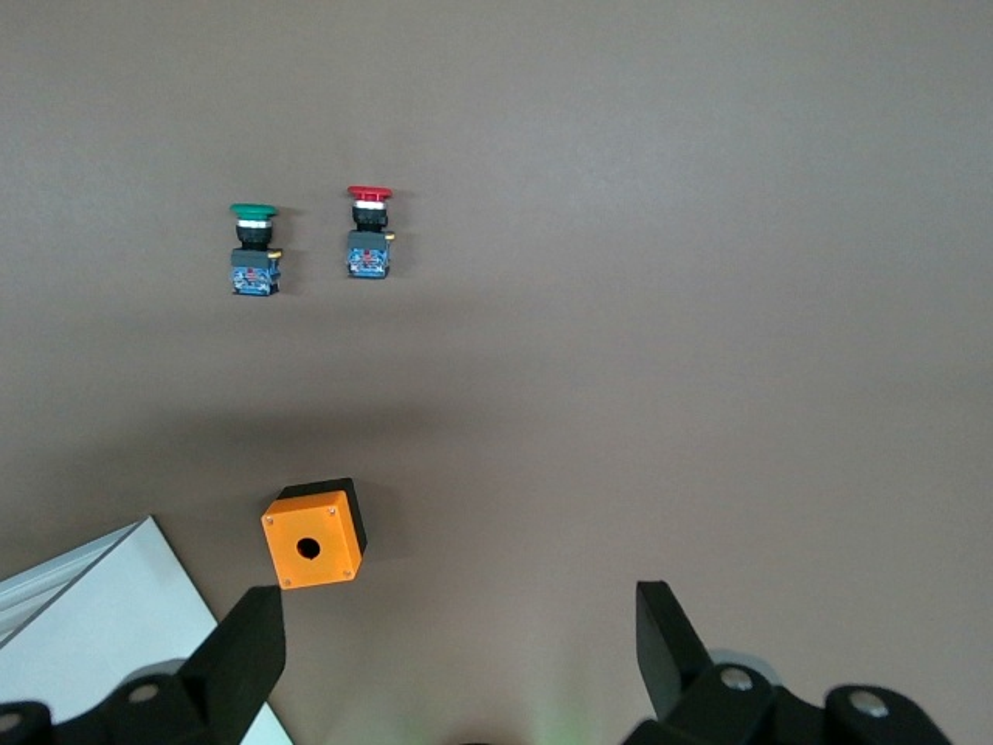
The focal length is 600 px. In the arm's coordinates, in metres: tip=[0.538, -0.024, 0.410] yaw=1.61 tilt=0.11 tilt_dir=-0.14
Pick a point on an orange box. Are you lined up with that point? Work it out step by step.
Orange box: at (315, 534)
Going straight down, the gripper lands at: (492, 338)
Error right in the image ≈ -0.164 m
Error up in the image ≈ -0.171 m
Image right, in the arm's axes = (cos(yaw), sin(yaw)) = (cos(1.61), sin(1.61)) = (-0.039, 0.999)
Image up, in the arm's axes = (-sin(yaw), cos(yaw)) = (-0.999, -0.039)
Move = error right × image right + error up × image up = -0.164 × (-0.039, 0.999) + (-0.171) × (-0.999, -0.039) = (0.177, -0.157) m
Goal = tip + move = (0.538, -0.024) + (0.177, -0.157) = (0.715, -0.181) m
Distance to move = √(0.177² + (-0.157)²) = 0.237 m
Lined up (within 0.02 m)? 0.237 ≥ 0.02, so no
